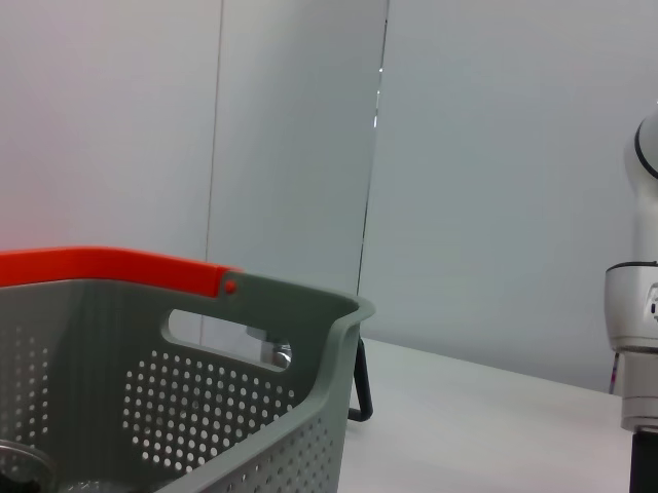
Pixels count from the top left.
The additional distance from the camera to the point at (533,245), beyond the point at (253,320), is 18.5 in.
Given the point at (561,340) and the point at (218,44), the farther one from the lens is the point at (561,340).
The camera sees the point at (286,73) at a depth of 29.5 in.
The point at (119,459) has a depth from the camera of 19.2 in.
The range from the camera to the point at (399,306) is 38.7 in.
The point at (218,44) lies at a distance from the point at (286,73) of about 5.2 in.
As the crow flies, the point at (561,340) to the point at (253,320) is 24.2 in.
